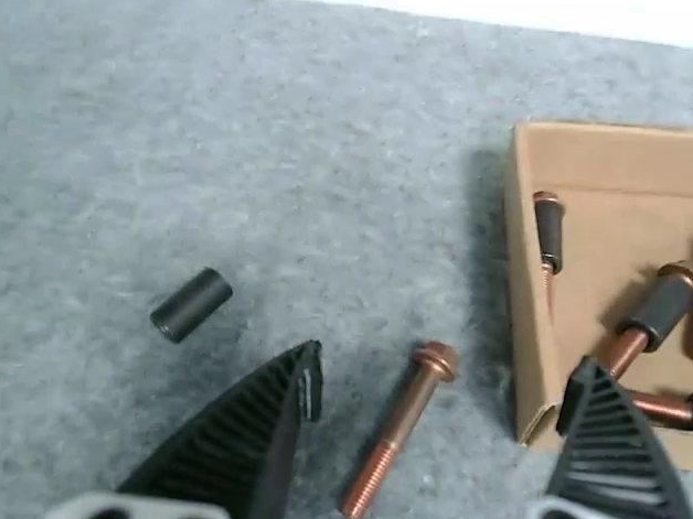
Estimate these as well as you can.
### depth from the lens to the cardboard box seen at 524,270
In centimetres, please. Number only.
19.9

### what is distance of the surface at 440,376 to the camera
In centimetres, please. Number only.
19.9

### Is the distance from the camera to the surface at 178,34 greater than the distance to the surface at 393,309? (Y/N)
Y

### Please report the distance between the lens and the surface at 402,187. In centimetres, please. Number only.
28.1

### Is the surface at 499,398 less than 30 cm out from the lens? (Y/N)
Y

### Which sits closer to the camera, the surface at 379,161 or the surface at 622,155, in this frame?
surface at 622,155

